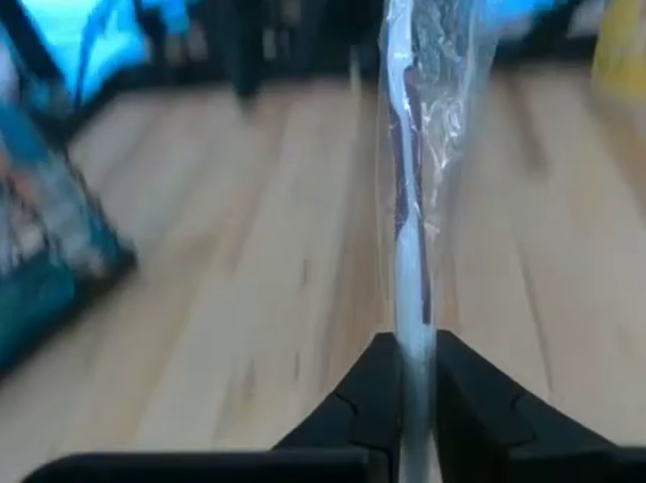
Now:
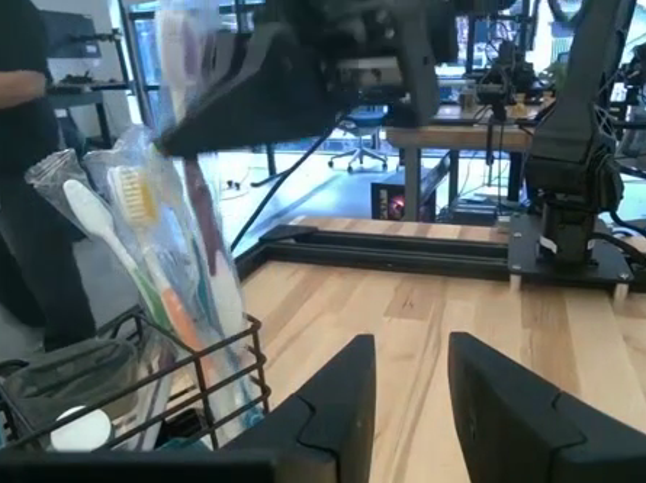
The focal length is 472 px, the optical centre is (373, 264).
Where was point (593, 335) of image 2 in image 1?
hidden
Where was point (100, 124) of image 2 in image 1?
out of view
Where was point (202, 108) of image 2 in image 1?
out of view
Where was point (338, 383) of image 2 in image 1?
on the gripper
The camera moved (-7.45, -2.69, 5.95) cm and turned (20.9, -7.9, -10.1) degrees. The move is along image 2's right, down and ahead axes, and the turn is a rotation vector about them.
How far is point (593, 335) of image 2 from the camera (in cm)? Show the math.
In image 1: hidden, so can't triangulate
Depth ≈ 42.3 cm
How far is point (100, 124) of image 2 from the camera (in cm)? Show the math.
In image 1: out of view, so can't triangulate
Depth ≈ 399.0 cm
